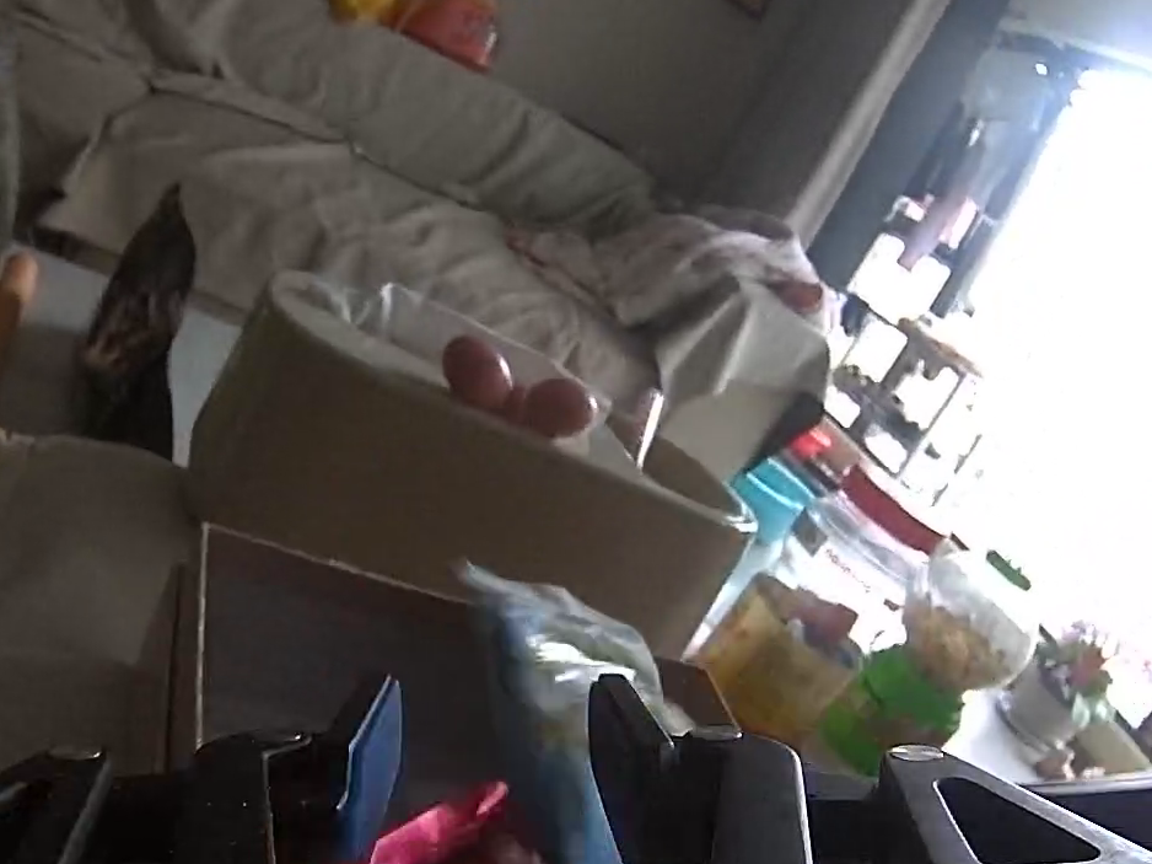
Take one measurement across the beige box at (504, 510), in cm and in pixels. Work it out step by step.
Physical size ≈ 23.4 cm
Edge pixels: (211, 391), (714, 596)
Size in the image = sqrt((714 - 211)^2 + (596 - 391)^2) = 543 px
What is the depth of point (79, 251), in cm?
122.8
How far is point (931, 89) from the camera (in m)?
1.93
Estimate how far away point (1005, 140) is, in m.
2.68
